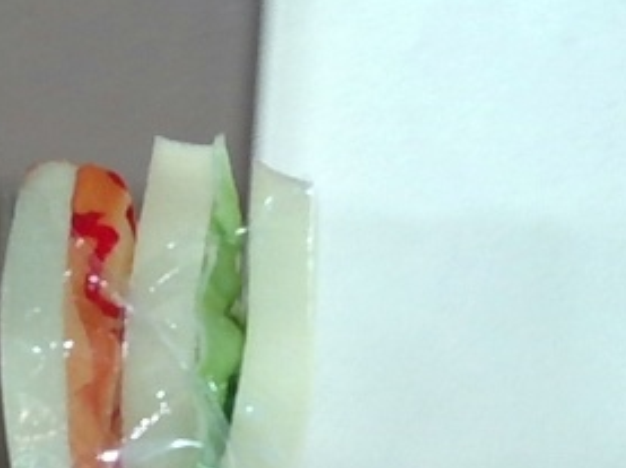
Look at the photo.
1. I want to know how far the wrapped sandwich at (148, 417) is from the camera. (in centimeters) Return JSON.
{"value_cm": 12.7}
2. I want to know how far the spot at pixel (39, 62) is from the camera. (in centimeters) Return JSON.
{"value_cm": 27.3}
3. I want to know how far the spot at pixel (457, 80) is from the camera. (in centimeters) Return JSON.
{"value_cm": 28.0}
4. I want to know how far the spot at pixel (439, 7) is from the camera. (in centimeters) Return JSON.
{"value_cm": 27.8}
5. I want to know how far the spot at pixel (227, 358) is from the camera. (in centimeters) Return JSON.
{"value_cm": 13.8}
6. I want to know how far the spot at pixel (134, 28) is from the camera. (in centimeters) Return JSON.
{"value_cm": 27.4}
